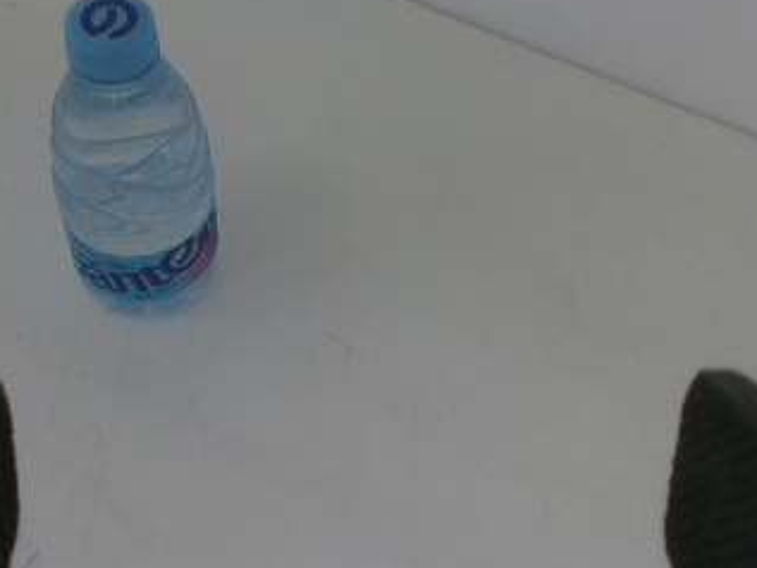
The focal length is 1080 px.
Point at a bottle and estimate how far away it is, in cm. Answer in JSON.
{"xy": [132, 173], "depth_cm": 40.5}
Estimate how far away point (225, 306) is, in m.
0.494
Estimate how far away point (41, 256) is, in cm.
50.5
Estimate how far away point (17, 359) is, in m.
0.474
